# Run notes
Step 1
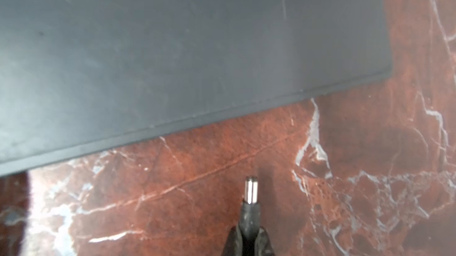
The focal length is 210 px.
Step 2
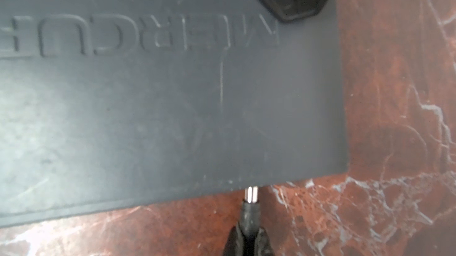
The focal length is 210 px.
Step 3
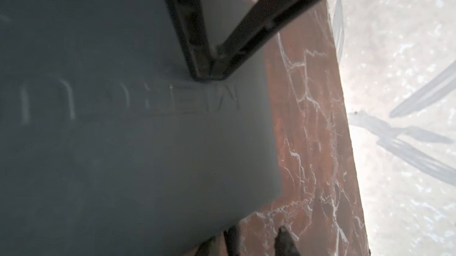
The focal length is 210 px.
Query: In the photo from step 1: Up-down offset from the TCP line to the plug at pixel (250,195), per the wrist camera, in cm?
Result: It's 2.1 cm up.
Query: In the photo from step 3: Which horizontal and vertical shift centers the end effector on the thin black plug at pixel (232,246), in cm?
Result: Correction is 0.5 cm left and 0.7 cm down.
